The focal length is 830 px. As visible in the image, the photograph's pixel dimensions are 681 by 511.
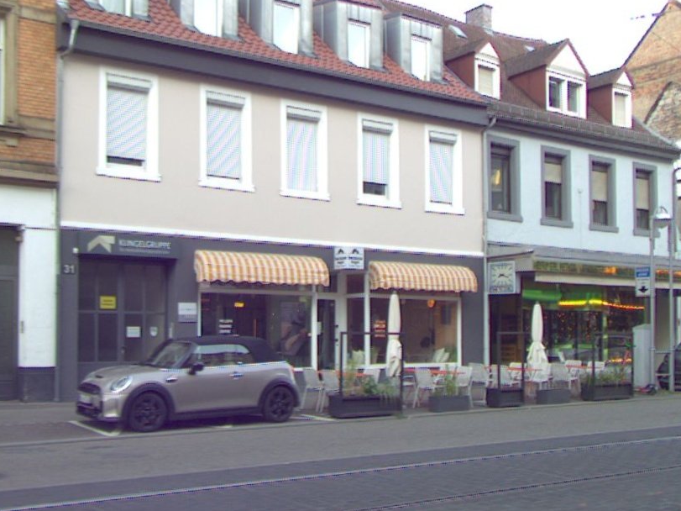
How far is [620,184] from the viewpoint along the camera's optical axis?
28.3 m

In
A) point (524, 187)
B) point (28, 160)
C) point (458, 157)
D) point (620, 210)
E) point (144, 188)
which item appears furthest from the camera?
point (620, 210)

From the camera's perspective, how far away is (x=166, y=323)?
58.0 ft

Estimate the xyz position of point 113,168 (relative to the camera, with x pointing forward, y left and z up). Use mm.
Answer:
(16918, 4733, 1754)

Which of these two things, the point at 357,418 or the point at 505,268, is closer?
the point at 357,418

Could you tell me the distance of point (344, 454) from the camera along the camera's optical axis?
8.83 m

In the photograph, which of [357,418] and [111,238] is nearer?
[357,418]

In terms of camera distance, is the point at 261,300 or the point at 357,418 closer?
the point at 357,418

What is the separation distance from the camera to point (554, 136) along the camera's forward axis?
26.3 m

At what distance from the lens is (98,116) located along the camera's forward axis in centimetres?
1681

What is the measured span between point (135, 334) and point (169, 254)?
103 inches

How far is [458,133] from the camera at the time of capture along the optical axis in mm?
23594

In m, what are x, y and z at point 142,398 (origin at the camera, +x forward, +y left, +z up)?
(12.51, 3.09, -2.14)

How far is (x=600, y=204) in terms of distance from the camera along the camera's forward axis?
27835 mm

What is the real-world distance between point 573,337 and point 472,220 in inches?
213

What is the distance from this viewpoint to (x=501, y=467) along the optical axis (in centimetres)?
818

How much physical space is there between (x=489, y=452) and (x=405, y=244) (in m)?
12.9

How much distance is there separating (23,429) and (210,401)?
3.15 metres

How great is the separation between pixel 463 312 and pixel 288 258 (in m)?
6.37

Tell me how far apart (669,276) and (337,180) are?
1177cm

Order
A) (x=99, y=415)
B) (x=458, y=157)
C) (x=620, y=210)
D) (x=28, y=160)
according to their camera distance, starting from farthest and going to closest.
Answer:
(x=620, y=210) → (x=458, y=157) → (x=28, y=160) → (x=99, y=415)

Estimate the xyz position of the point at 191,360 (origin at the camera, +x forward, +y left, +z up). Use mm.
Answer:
(13240, 2441, -1646)

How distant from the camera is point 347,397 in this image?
1513cm
